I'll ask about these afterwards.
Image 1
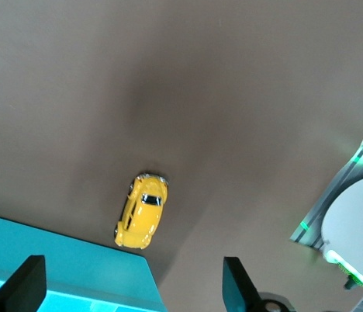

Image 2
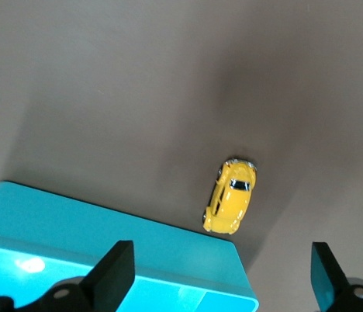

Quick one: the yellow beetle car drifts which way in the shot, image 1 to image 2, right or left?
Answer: right
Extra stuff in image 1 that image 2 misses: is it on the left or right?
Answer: right
